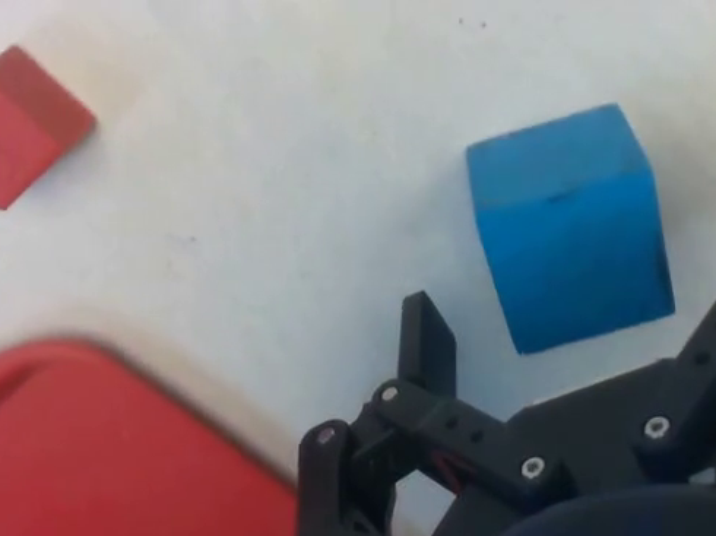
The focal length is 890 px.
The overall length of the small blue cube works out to 65 millimetres.
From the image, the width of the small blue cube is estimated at 47 millimetres.
